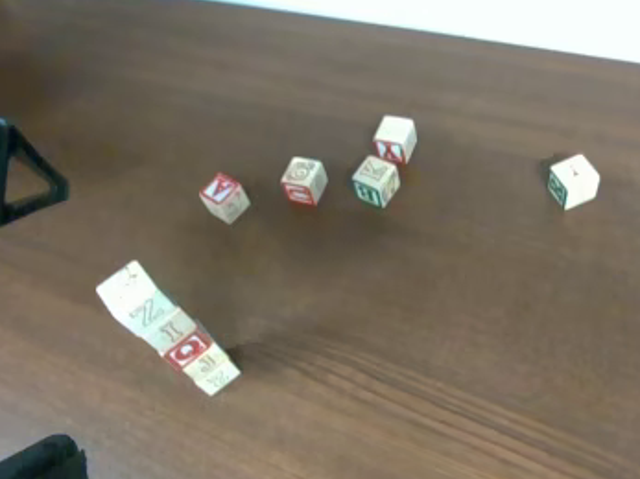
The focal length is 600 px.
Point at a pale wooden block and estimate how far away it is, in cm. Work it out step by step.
Position in the image: (373, 179)
Opposite edges: (363, 200), (389, 162)
Apparent span = sqrt((389 - 363)^2 + (200 - 162)^2) = 46 px
Real span ≈ 4.2 cm
Depth = focal length * real span / apparent span = 600 * 4.2 / 46 = 54.8 cm
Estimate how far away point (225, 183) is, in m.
0.564
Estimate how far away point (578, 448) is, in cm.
41.8
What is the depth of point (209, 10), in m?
0.776
